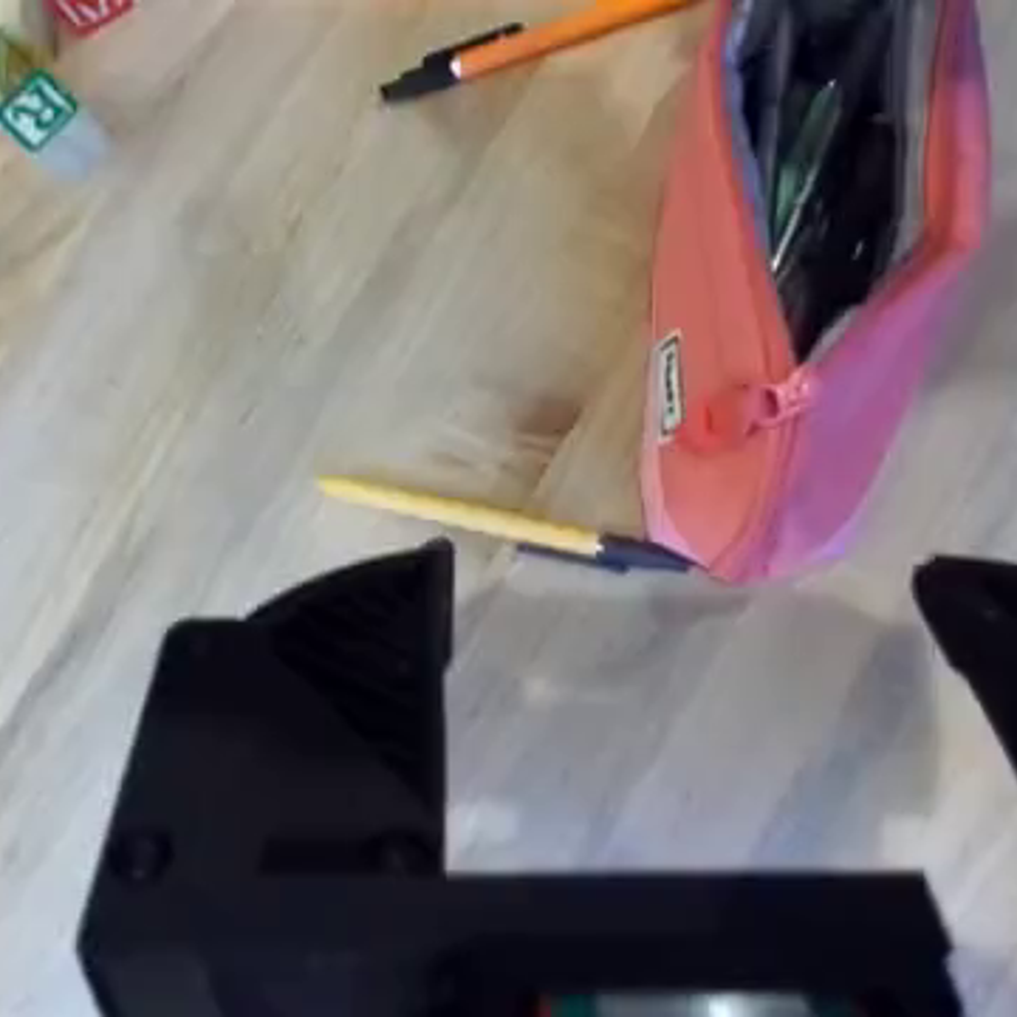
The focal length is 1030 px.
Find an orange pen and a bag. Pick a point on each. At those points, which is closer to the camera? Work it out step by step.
Orange pen: at (507, 43), depth ≈ 42.5 cm
Bag: at (829, 170), depth ≈ 36.9 cm
Comparison: 36.9 < 42.5
Answer: bag
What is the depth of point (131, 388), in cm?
43.5
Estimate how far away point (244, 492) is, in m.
0.420
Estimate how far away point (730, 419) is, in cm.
31.2
